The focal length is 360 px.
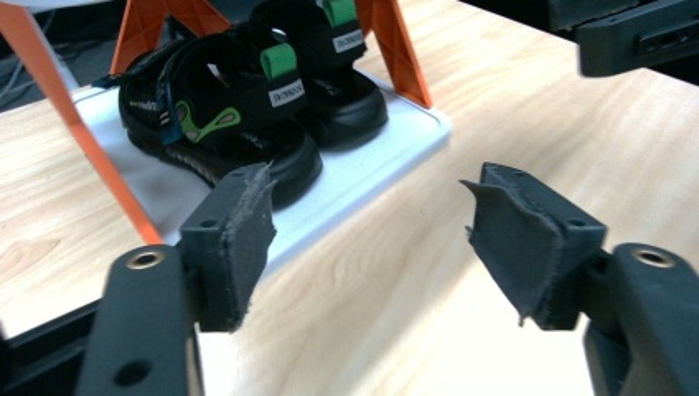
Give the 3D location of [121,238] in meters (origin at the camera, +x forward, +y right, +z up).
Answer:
(0.232, -0.149, -0.026)

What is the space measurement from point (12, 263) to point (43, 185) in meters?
0.067

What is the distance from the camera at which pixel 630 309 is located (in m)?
0.060

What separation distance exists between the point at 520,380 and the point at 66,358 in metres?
0.192

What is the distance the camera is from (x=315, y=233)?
0.231m

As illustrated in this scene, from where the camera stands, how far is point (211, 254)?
0.075m

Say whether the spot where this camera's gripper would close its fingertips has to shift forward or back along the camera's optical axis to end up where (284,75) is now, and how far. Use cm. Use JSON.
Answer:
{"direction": "forward", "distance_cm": 9.4}

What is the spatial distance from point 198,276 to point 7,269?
224 millimetres

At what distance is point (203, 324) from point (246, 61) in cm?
17.8

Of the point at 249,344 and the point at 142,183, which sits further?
the point at 142,183

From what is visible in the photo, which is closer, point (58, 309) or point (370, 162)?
point (58, 309)

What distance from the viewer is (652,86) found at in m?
0.375

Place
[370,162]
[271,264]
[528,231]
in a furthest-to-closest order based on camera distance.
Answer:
[370,162], [271,264], [528,231]

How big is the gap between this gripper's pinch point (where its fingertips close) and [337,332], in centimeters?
11.8

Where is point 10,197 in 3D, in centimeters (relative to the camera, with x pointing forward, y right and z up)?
(25.2, -24.0, 0.1)

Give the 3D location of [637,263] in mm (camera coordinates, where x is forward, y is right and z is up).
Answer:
(66, 54, -12)

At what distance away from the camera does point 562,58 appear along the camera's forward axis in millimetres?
412

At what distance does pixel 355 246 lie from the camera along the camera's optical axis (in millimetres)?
232

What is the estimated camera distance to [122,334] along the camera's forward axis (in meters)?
0.054

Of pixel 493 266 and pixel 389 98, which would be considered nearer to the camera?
pixel 493 266

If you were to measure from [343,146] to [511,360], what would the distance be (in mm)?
181

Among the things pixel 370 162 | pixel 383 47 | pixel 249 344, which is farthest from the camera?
pixel 383 47

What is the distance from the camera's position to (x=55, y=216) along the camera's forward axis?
0.795ft

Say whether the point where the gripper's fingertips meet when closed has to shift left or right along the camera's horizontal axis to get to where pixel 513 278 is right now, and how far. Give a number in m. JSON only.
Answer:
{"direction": "right", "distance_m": 0.037}

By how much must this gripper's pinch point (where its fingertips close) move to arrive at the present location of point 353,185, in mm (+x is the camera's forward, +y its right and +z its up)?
(148, -2, 4)

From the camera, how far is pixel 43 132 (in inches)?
11.74

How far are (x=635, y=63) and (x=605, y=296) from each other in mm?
128
